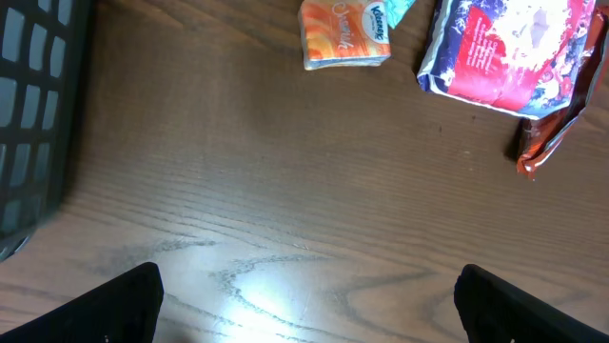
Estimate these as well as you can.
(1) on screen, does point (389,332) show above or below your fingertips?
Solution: below
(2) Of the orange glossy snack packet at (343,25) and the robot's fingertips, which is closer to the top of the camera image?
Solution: the orange glossy snack packet at (343,25)
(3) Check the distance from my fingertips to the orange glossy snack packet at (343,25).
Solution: about 22.6 centimetres
